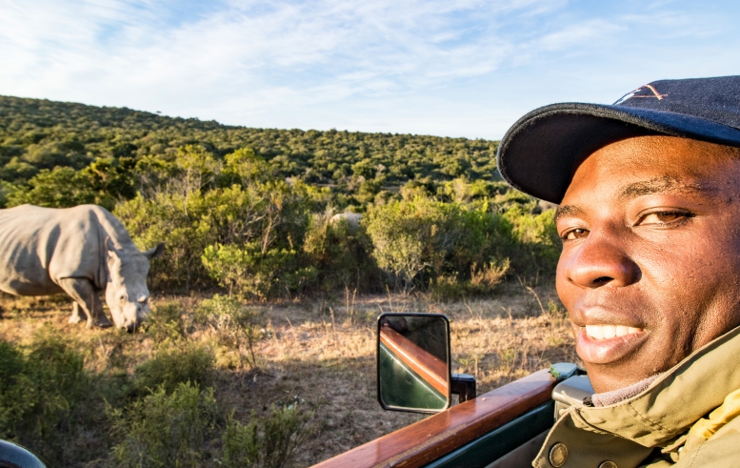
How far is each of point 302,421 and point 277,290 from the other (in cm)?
496

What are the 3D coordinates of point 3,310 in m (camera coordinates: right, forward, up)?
(-6.48, 8.77, -1.35)

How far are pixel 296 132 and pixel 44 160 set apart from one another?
35119 millimetres

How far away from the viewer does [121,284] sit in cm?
711

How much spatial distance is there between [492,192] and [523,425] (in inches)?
1001

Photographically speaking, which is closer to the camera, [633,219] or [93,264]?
[633,219]

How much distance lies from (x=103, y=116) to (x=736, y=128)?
6610 centimetres

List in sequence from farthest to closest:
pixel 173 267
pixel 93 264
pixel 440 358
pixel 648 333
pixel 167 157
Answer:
pixel 167 157
pixel 173 267
pixel 93 264
pixel 440 358
pixel 648 333

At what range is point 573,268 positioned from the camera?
1.11 metres

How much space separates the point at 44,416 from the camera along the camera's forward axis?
4097 millimetres

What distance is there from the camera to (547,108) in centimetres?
129

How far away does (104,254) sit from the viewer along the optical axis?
744 centimetres

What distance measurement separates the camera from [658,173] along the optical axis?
1073 millimetres

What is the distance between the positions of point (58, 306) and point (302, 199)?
535 cm

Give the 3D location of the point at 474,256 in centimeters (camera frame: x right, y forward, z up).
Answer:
(223, 1006, -48)

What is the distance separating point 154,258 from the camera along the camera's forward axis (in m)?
8.83

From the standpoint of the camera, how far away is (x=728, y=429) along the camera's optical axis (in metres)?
0.82

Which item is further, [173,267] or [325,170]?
[325,170]

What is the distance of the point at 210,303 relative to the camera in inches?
266

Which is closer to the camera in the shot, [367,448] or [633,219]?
[633,219]

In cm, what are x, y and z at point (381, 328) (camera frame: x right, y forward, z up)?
(6, 228, -45)

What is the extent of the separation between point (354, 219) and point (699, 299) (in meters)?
12.4

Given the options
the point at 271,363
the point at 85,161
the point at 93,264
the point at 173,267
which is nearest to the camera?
the point at 271,363
